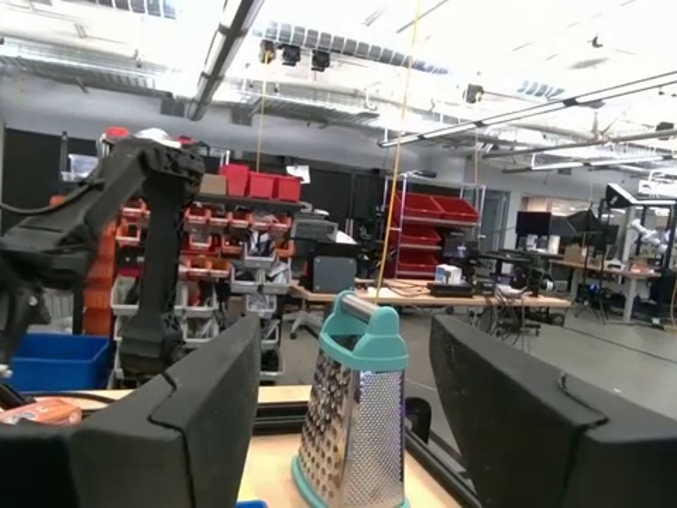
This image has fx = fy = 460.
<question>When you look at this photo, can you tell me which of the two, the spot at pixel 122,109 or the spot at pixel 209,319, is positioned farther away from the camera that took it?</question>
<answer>spot at pixel 122,109</answer>
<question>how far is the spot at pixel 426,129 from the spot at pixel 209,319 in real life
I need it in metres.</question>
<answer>4.27</answer>
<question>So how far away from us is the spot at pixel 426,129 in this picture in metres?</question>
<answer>5.67</answer>
